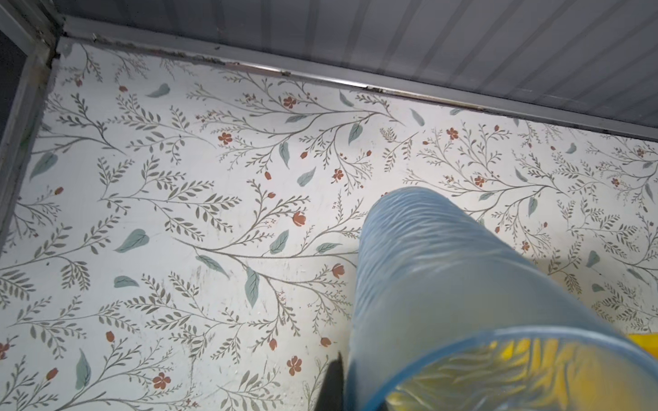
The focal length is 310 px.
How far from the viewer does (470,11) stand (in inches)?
13.97

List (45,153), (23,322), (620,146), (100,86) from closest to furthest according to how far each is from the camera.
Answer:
(23,322) < (45,153) < (100,86) < (620,146)

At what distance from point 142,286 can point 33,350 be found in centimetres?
9.7

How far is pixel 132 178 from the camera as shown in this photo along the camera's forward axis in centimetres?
35.0

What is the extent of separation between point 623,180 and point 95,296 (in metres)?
0.75

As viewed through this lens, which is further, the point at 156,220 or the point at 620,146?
the point at 620,146

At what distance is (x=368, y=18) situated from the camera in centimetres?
37.8

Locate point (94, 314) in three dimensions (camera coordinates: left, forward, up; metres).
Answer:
(0.227, 0.315, -0.099)

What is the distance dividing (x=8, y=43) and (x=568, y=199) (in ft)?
2.50

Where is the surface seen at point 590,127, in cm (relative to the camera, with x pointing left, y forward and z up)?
(-45.6, 50.3, 12.7)

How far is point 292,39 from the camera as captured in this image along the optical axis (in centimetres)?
41.6

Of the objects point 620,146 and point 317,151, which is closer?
point 317,151

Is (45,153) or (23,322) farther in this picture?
(45,153)

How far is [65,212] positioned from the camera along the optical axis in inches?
13.04

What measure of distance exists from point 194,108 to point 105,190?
12.7 cm

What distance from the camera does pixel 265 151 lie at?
1.261 ft

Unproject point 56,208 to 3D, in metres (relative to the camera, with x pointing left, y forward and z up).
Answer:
(0.276, 0.331, -0.002)

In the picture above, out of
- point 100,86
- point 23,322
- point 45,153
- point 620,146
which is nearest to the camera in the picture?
point 23,322

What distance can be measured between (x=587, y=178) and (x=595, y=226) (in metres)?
0.07

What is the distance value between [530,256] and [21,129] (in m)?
0.66

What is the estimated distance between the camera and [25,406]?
0.29m

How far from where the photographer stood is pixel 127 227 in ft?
1.11

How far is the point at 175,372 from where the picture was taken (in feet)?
1.03
